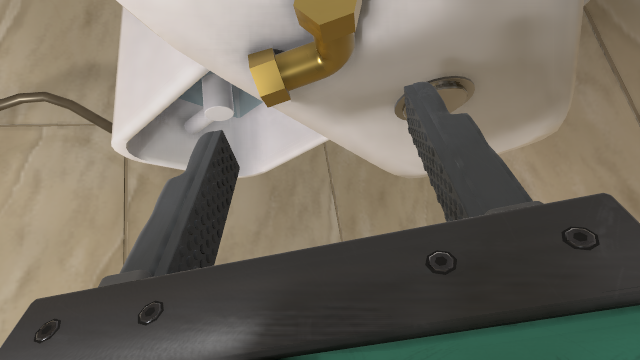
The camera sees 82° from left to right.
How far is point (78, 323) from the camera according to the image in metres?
0.068

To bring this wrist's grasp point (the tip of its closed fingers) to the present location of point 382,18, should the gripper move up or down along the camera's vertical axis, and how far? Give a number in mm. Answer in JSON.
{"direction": "up", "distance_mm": 52}

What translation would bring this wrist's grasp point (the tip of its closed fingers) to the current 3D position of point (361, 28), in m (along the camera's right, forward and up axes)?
(0.021, 0.019, 0.049)

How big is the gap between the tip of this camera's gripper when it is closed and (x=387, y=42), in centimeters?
6.6

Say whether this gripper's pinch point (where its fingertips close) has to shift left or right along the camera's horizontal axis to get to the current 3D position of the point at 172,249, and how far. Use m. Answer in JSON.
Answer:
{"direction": "left", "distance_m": 0.037}

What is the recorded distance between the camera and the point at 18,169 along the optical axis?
493 mm

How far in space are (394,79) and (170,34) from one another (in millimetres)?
121

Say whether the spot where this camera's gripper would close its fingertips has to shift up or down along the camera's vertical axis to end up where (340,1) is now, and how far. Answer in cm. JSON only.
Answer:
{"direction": "up", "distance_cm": 4.4}

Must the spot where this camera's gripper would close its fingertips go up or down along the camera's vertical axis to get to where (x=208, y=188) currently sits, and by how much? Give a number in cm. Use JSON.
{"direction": "down", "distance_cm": 2.3}

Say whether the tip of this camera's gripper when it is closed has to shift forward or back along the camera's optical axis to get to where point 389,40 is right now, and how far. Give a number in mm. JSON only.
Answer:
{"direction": "forward", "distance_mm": 30}

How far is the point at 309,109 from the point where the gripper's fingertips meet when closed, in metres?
0.085

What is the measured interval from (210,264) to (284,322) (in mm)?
65

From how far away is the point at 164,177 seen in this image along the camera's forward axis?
539mm

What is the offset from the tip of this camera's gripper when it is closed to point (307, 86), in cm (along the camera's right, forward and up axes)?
(-0.5, 5.6, 3.2)

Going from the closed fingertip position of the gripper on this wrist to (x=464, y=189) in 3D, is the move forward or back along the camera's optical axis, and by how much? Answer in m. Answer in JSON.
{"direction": "back", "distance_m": 0.062}

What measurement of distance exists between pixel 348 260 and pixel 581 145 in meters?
0.492

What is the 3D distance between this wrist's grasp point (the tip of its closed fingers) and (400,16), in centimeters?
6.7

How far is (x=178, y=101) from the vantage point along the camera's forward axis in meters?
0.389

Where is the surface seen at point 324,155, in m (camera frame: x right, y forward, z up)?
(0.008, 0.621, 0.041)

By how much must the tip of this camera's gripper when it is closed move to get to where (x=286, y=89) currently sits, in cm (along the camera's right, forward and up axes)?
(-1.4, 2.2, 2.2)
